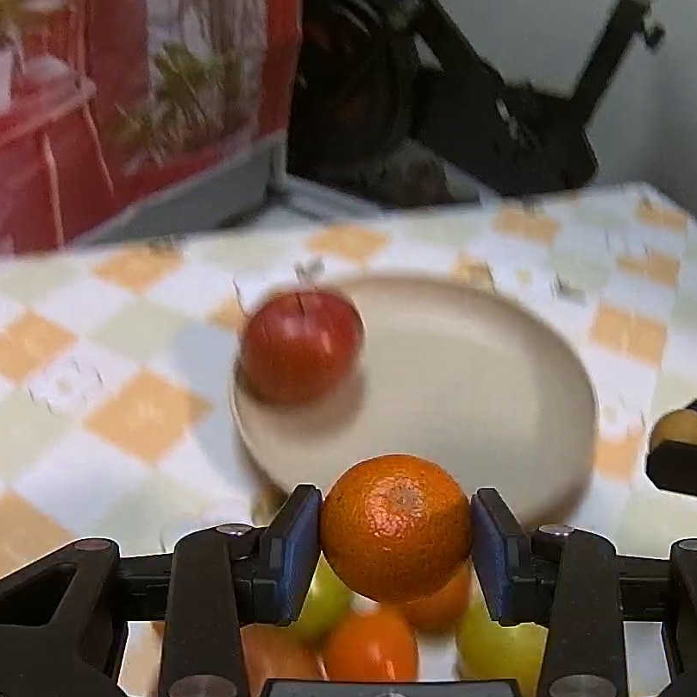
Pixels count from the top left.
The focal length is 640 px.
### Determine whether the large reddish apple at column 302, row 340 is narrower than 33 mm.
no

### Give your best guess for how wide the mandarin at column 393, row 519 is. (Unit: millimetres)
~35 mm

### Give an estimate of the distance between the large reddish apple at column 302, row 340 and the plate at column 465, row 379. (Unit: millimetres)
~111 mm

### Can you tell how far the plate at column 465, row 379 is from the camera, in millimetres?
~372 mm

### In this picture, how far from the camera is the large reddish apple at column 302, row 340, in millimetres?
~306 mm

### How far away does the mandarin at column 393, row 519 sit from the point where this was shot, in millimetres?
~137 mm

